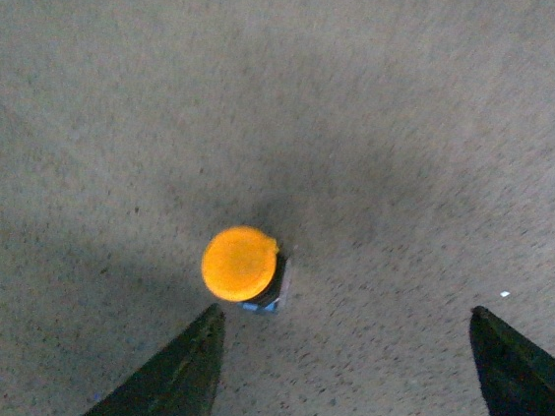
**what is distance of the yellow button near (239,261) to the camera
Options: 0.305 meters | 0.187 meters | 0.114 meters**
0.187 meters

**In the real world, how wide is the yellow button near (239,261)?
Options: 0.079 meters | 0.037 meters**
0.037 meters

